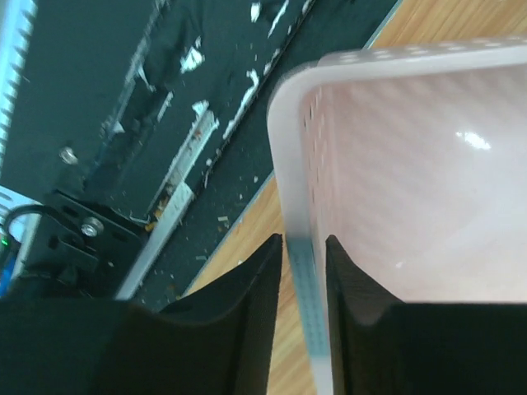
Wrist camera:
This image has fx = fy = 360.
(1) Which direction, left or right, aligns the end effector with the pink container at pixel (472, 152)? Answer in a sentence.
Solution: For the pink container, it's right.
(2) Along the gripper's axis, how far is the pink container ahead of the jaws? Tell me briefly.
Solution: About 2.9 inches along the axis.
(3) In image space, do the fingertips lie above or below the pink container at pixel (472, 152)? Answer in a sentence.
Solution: In the camera image, the fingertips are below the pink container at pixel (472, 152).
